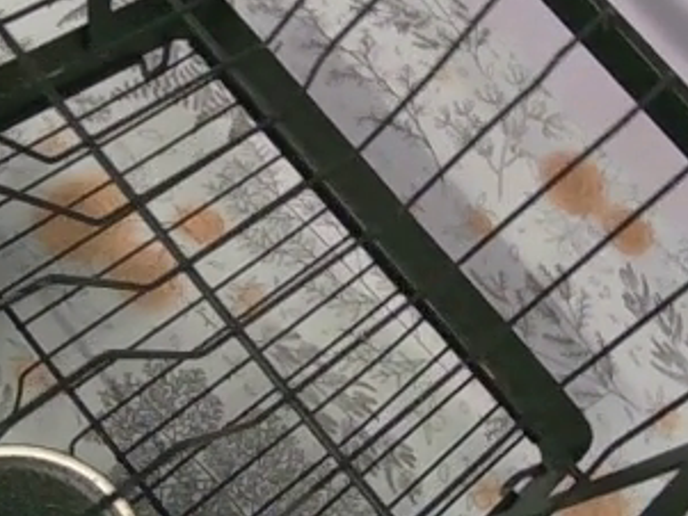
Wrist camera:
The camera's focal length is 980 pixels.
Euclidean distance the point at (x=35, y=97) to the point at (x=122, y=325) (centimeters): 11
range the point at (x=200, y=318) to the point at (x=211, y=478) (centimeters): 7
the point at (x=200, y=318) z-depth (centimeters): 47
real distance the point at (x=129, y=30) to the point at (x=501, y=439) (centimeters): 25
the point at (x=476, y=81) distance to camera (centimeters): 56
